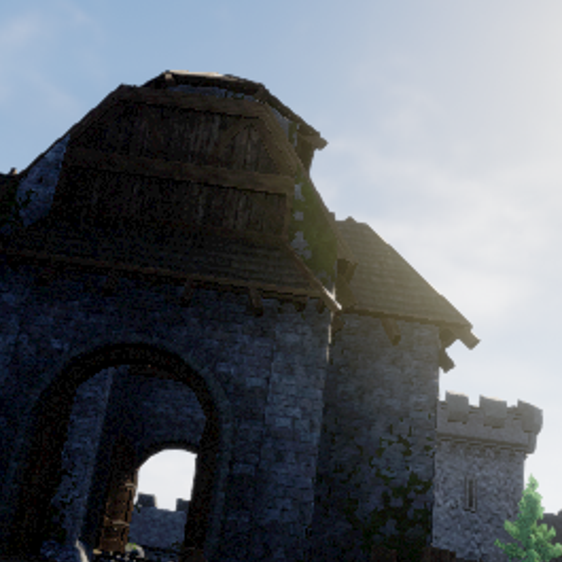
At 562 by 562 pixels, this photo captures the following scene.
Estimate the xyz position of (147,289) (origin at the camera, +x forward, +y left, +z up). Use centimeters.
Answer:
(1215, 244, -18)

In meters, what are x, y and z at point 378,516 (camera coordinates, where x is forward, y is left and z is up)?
(13.93, -1.96, -4.85)

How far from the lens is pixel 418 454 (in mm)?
14466

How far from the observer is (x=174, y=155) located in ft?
43.5

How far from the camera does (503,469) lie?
46.8 meters

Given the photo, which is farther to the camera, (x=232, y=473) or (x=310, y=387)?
(x=310, y=387)

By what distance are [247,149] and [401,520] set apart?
26.7ft

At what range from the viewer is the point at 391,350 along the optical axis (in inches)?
601

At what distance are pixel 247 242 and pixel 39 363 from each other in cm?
429

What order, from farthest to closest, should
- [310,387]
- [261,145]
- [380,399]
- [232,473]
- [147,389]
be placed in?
[147,389] → [380,399] → [261,145] → [310,387] → [232,473]

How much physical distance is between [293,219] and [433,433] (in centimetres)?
566

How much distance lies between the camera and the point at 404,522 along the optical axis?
45.7 ft

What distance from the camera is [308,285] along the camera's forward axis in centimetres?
1179

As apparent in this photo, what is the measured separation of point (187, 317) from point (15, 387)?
10.4 ft

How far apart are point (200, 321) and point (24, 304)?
315 centimetres

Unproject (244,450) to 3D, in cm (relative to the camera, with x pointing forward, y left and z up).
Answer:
(1124, 63, -286)

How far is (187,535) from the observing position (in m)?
11.2

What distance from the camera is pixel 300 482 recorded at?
11.1 m

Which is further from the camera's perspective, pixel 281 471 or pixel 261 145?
pixel 261 145

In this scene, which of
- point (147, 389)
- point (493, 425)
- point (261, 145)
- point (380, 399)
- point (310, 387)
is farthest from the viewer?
point (493, 425)

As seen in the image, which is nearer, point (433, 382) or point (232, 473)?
point (232, 473)

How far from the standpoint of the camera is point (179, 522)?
153 ft

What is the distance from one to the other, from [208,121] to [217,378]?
5.32 meters
